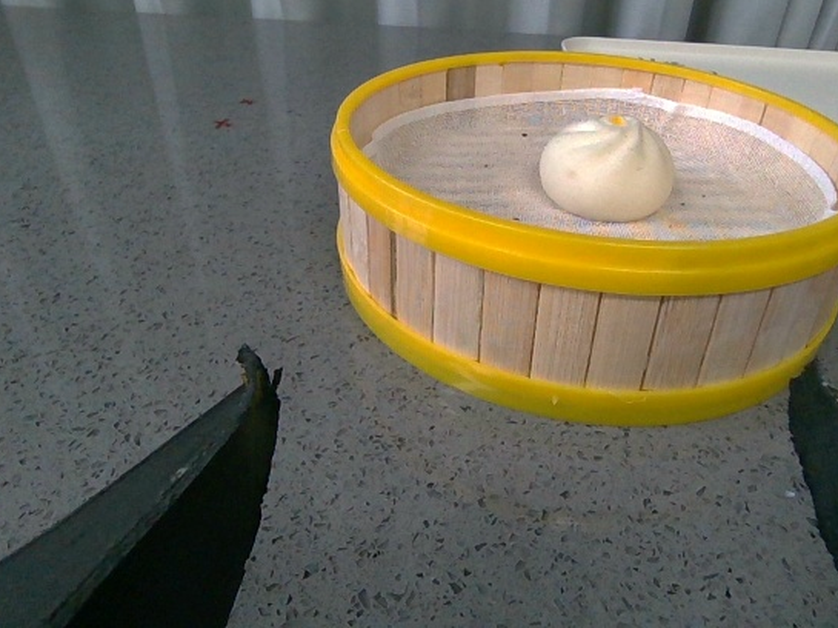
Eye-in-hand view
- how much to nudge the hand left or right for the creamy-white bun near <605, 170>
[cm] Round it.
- 5 centimeters to the right
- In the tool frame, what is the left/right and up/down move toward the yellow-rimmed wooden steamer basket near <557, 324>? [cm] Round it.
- 2 centimeters to the right / 4 centimeters down
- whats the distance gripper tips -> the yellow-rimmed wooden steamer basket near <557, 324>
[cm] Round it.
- ~8 centimeters
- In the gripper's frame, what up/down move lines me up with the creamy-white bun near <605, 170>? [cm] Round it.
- 2 centimeters down
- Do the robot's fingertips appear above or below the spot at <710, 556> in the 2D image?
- above
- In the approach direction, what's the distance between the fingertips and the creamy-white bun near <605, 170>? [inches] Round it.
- ~6 inches
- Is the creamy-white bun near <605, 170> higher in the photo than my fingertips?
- yes
